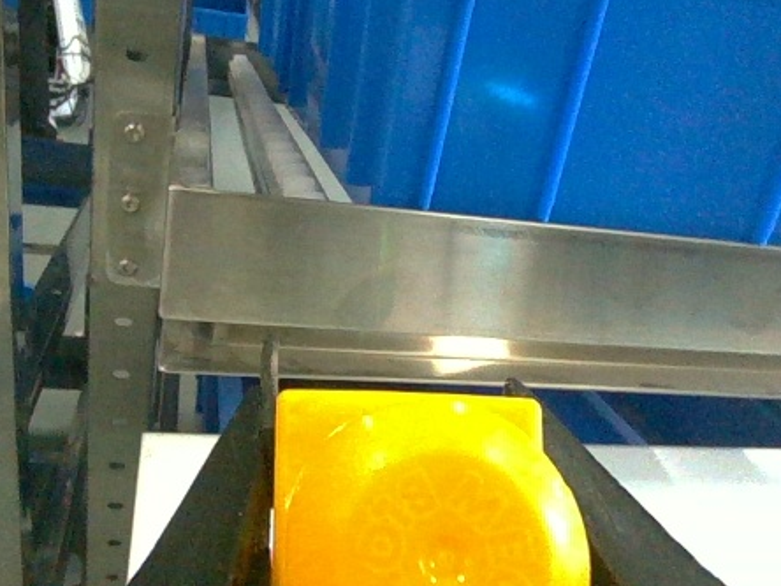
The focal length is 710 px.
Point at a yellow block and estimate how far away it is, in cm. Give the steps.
Location: (430, 546)
Endpoints: (275, 526), (583, 526)
Size in pixels = 583 - 275 = 308 px
Real size ≈ 2.8 cm
Distance from the camera = focal length · real size / size in pixels = 710 · 2.8 / 308 = 6.5 cm
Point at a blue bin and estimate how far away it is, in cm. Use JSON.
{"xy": [628, 64], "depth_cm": 33.8}
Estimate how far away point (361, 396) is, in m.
0.08
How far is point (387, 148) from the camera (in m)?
0.35
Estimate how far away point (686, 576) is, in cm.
6.5
